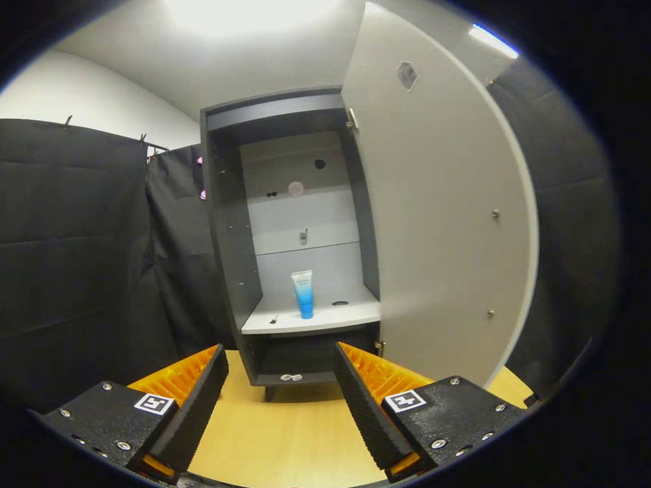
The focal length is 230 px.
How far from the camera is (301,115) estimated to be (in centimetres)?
50.0

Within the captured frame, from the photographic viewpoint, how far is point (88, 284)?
50.9cm

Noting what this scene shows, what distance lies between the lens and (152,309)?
79.6cm

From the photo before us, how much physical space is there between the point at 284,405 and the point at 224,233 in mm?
589

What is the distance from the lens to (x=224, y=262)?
1.498 feet

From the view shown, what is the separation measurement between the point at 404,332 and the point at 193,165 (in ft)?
4.123

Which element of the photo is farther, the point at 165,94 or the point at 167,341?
the point at 165,94

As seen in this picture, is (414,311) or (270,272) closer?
(414,311)

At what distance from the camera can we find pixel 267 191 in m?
0.722

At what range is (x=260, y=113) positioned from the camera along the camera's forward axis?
0.456m

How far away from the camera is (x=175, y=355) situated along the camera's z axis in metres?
0.816

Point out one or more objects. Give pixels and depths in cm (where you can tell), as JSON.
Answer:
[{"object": "wooden table", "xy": [284, 432]}, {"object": "grey cabinet", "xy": [232, 220], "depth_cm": 54.5}]

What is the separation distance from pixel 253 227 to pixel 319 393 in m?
0.650

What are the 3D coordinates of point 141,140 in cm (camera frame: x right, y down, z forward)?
(-103.5, -73.0, 89.9)

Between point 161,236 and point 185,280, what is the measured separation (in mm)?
276

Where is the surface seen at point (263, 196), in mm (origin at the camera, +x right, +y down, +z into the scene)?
(-199, -182, 720)

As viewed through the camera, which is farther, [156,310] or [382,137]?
[156,310]

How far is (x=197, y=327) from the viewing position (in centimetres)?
91.2
